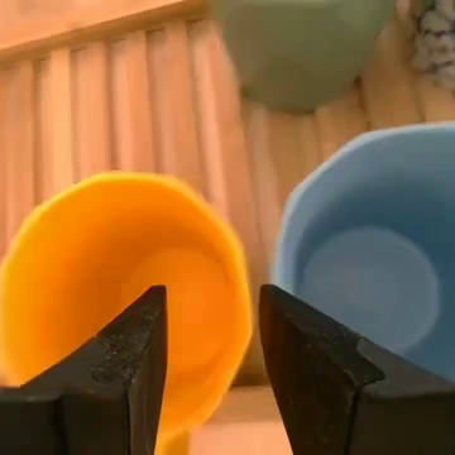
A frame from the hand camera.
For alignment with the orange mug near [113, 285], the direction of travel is left.
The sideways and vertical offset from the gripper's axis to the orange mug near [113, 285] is 43 millimeters to the left and 39 millimeters down.
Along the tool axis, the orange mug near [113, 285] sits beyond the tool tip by 83 millimeters.
